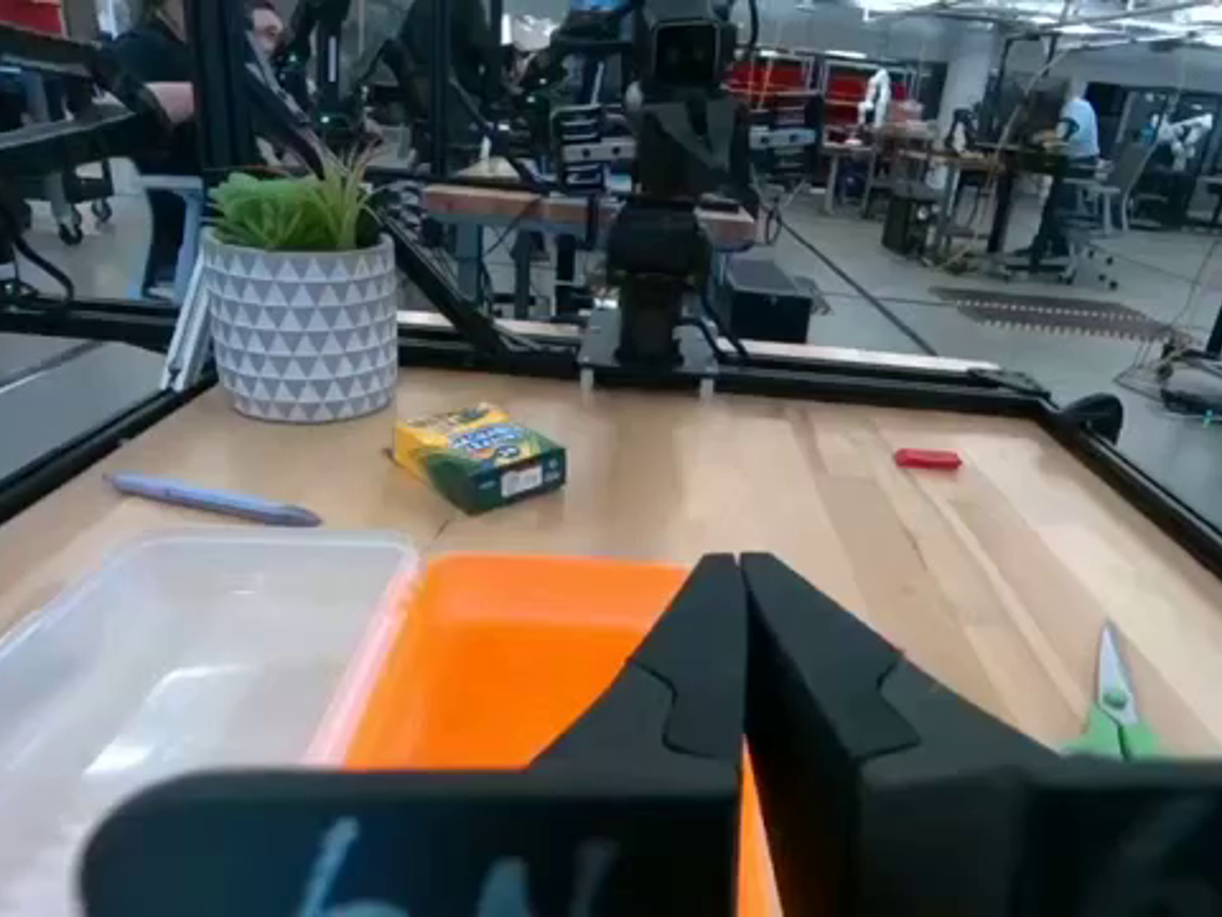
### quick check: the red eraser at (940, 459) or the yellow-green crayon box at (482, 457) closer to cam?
The yellow-green crayon box is the nearer one.

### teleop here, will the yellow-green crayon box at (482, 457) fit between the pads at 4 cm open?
nope

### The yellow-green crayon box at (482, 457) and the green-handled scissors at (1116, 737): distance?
roughly 37 cm

